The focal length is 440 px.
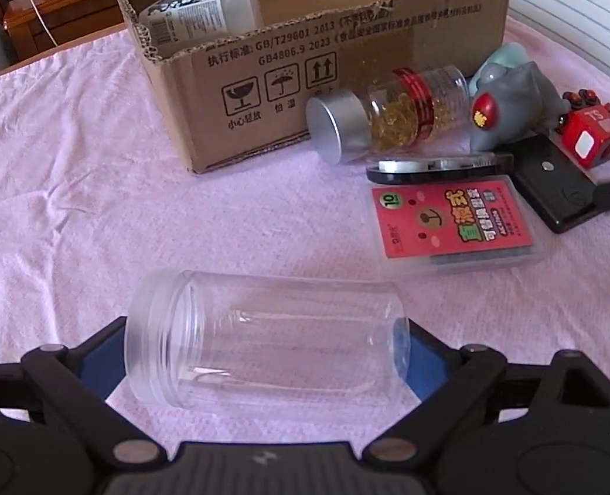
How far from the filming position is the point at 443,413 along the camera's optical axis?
7.2cm

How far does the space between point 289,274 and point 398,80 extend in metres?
0.120

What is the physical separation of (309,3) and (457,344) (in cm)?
33.1

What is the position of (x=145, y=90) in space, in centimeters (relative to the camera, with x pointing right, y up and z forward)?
(-12.1, 12.0, 30.2)

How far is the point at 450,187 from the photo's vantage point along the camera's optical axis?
0.216m

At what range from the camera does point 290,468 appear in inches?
2.28

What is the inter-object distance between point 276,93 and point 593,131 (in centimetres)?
19.8

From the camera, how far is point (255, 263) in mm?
204

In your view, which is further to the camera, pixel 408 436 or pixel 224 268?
pixel 224 268

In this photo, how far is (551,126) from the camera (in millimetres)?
234

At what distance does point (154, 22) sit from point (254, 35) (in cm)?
11.7

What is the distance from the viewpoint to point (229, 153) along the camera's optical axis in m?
0.236

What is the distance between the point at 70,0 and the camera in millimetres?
678

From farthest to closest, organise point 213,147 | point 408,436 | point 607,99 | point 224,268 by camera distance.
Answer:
point 607,99 → point 213,147 → point 224,268 → point 408,436

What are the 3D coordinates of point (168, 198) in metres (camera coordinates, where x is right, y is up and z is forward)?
(-0.074, 0.027, 0.228)

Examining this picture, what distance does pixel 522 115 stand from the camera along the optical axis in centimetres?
21.6

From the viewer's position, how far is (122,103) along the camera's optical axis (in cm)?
29.2

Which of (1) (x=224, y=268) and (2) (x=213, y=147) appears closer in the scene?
(1) (x=224, y=268)

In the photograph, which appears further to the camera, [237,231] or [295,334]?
[237,231]

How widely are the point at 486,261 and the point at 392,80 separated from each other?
107 millimetres

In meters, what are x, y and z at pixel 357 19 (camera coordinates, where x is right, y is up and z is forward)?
(0.030, 0.122, 0.211)

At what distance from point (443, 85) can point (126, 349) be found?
20.7cm

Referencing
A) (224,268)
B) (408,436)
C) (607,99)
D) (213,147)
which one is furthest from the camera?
(607,99)
